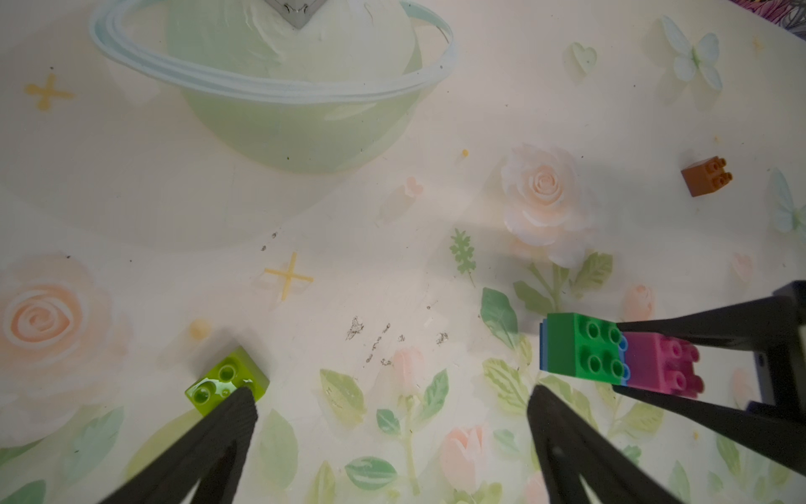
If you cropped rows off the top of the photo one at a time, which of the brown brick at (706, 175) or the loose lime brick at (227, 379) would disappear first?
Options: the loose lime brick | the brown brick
the brown brick

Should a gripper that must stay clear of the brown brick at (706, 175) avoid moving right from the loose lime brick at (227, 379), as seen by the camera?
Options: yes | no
yes

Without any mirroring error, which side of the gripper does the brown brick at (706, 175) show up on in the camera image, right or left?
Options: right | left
right

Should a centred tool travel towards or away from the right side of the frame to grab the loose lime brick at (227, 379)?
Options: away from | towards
away from

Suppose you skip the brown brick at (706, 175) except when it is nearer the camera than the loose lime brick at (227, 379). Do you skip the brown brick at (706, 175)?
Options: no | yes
yes

